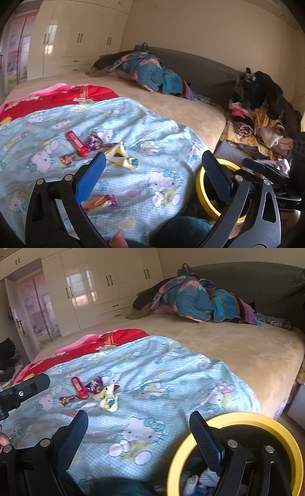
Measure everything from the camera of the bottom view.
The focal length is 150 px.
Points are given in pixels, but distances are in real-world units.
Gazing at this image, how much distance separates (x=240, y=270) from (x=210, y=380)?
1.607m

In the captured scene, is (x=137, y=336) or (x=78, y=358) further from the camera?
(x=137, y=336)

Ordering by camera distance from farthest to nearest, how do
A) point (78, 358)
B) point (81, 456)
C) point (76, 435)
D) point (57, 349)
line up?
point (57, 349) → point (78, 358) → point (81, 456) → point (76, 435)

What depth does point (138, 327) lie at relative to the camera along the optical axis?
4.044 ft

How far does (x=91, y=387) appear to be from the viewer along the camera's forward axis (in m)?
0.452

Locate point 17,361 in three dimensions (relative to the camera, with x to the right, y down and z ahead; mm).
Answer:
(-2036, -168, 1519)

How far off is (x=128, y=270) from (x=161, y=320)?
2.040 metres

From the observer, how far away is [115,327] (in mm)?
1444

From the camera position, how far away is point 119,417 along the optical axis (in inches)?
13.16

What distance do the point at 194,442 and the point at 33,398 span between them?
1.909 ft

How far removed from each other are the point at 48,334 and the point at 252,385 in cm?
401.8

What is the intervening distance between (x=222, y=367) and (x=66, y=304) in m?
2.855

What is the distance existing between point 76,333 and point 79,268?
5.303ft

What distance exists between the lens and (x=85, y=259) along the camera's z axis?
6.469ft

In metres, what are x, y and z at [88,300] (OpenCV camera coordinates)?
(-1.205, -1.388, 2.390)

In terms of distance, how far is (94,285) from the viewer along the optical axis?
2.307m

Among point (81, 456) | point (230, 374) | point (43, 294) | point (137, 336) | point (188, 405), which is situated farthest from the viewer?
point (43, 294)

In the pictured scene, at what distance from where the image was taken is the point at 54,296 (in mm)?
2038

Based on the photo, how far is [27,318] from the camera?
2.436m

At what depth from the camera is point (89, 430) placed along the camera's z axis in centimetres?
31.2

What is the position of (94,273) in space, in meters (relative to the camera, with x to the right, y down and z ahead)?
(-1.057, -1.920, 2.202)

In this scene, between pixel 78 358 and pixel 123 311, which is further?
pixel 123 311
